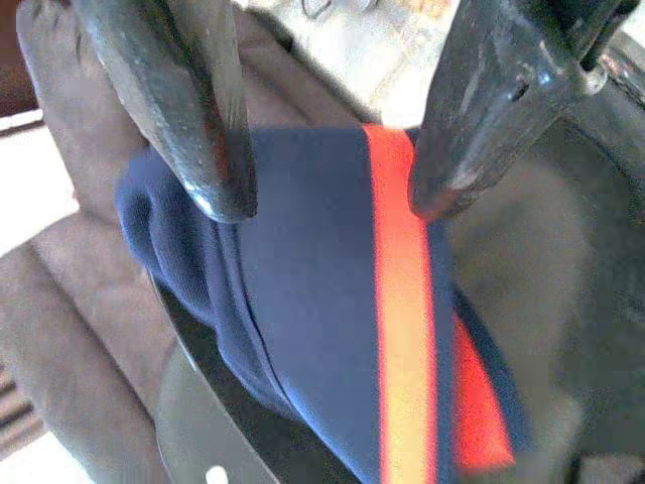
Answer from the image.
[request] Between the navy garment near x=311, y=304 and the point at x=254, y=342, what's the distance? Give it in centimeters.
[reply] 2.9 cm
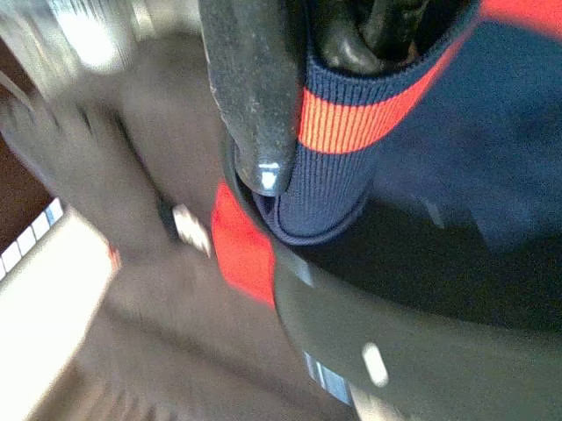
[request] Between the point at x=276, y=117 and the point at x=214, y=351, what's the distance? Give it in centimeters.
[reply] 90.0 cm
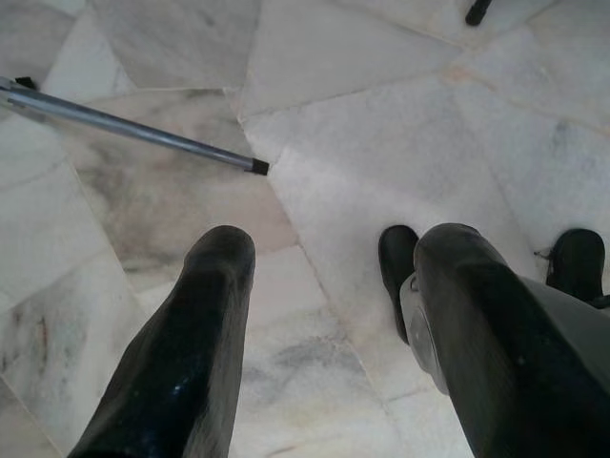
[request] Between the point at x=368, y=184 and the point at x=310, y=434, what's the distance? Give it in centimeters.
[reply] 41.5 cm
